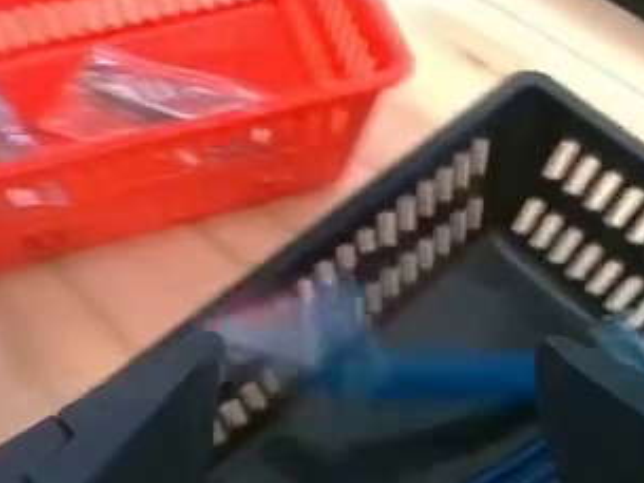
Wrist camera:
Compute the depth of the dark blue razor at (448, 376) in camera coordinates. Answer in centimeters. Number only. 18.1
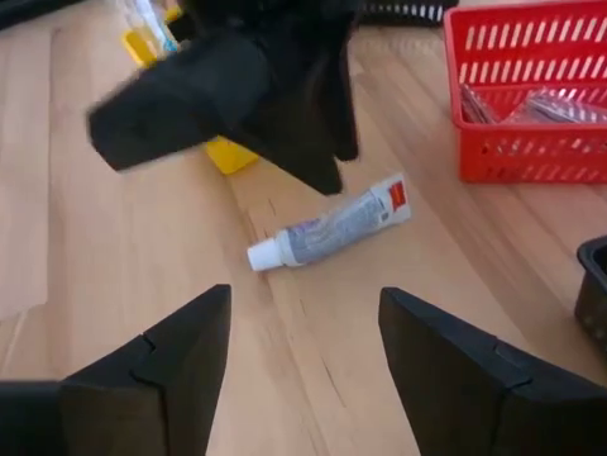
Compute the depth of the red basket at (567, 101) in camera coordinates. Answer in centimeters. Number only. 28.3
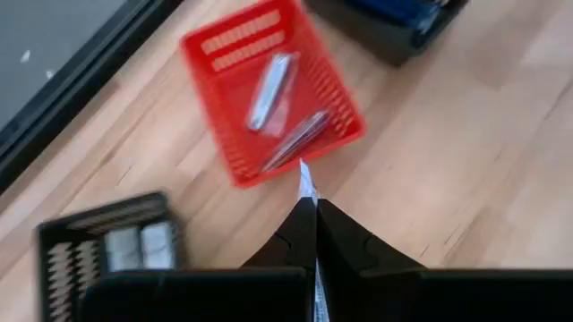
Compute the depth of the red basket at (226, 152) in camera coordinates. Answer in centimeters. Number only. 23.0
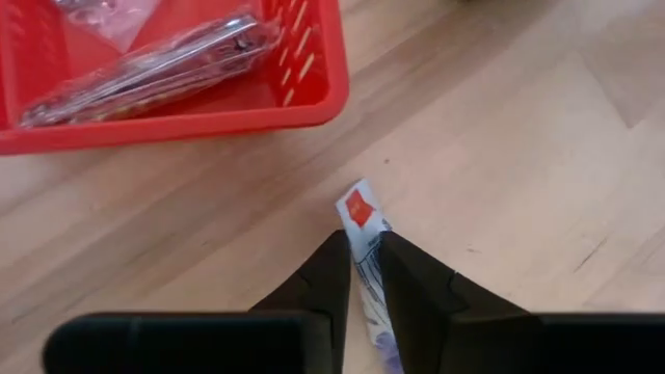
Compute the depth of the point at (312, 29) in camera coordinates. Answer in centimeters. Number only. 7.5
